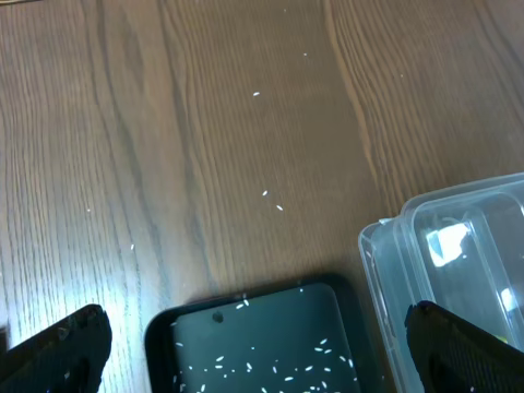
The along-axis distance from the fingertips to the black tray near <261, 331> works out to 172 mm.
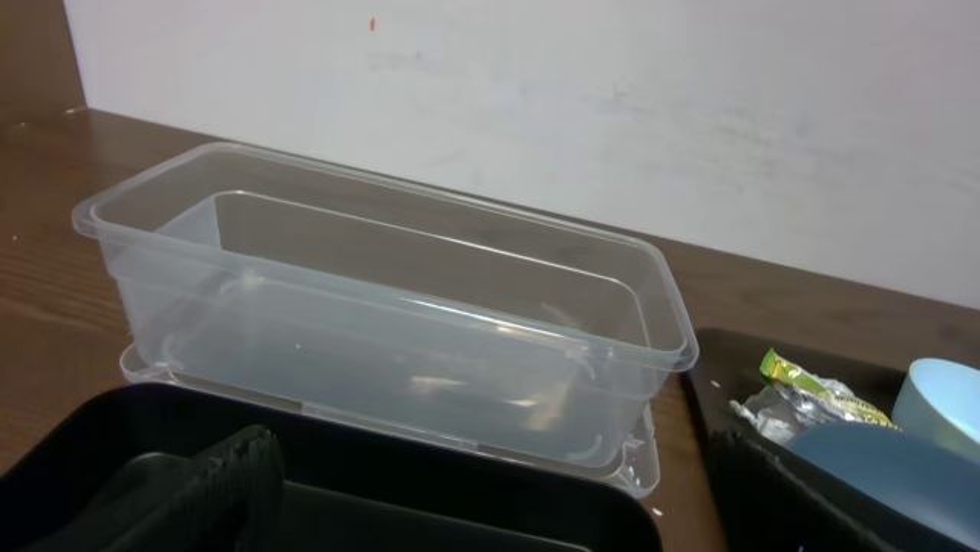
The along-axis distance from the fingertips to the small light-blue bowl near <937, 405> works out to 195 mm.
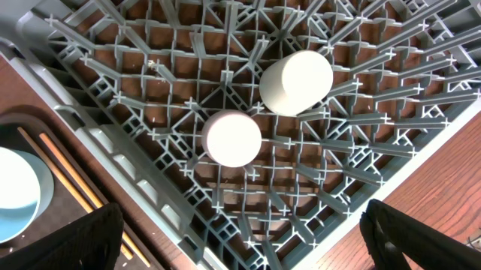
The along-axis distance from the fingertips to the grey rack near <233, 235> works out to 186 mm.
